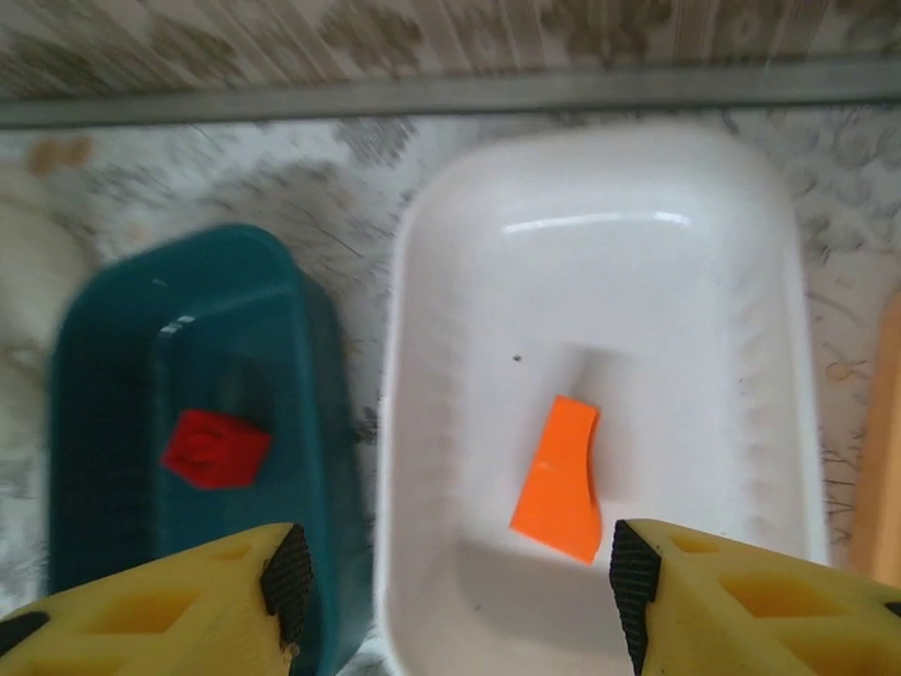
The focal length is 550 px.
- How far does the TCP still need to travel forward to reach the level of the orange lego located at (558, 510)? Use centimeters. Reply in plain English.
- Looking down the gripper's axis, the fingertips are behind the orange lego located at (558, 510) by 11.4 cm.
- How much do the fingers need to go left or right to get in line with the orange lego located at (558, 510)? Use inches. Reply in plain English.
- The lateral move that lines the hand up with the orange lego located at (558, 510) is 1.8 in right.
